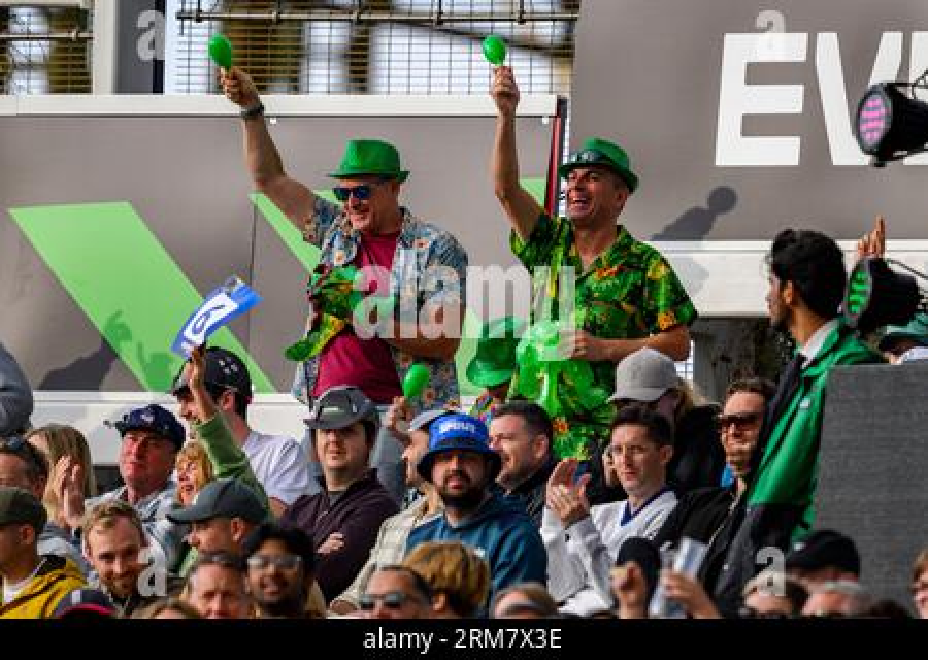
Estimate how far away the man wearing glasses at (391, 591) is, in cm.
1519.5
